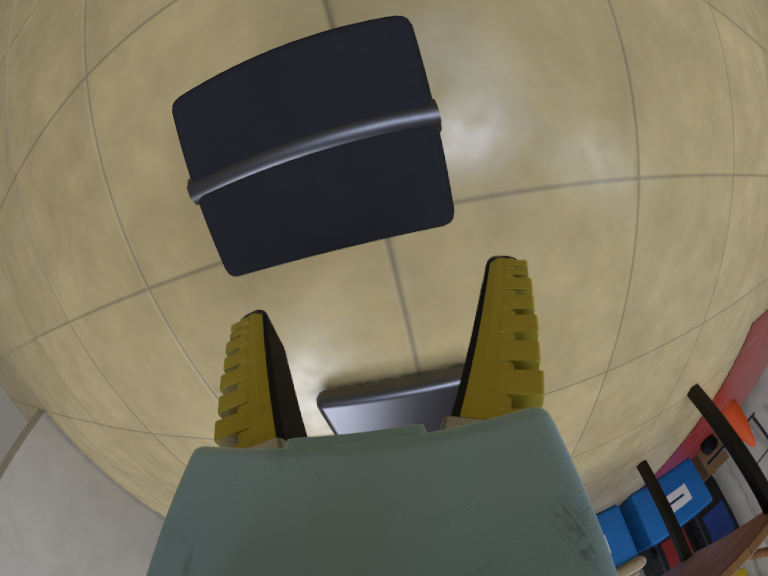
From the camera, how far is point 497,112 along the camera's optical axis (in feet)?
1.14

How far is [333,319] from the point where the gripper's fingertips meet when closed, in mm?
377

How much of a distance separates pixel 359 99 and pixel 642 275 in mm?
664

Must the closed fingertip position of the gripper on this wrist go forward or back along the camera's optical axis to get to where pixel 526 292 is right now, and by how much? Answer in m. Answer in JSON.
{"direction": "back", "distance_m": 0.043}

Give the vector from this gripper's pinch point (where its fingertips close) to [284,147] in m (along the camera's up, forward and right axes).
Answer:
(0.138, 0.093, -0.087)

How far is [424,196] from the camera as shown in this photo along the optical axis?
26.0 cm

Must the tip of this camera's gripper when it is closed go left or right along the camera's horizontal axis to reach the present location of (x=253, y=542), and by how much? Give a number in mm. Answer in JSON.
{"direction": "left", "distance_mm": 18}

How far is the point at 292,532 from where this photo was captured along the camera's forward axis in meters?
0.03

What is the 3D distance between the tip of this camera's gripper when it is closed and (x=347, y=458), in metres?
0.10

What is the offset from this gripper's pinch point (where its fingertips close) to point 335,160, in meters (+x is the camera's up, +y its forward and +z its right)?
(0.125, 0.103, -0.040)

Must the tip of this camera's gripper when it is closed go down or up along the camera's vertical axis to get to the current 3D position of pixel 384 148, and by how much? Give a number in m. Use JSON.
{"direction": "up", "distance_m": 0.134}

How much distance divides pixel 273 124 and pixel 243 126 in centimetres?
3.1

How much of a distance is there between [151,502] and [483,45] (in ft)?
9.91

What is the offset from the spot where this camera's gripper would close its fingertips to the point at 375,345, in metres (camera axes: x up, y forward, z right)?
(-0.096, 0.392, -0.012)

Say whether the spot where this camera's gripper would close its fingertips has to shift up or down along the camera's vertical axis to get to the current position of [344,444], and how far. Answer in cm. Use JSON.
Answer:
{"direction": "down", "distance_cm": 2.0}

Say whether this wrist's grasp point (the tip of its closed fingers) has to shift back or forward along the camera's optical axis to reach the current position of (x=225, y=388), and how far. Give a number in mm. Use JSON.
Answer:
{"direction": "back", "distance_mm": 53}

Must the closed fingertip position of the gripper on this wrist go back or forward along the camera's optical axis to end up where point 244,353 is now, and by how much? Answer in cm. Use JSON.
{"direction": "back", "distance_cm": 3.7}

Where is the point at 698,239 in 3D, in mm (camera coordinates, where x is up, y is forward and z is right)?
(124, 425, 804)

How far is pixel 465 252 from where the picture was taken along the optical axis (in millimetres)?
450

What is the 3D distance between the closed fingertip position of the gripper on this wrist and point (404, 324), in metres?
0.38
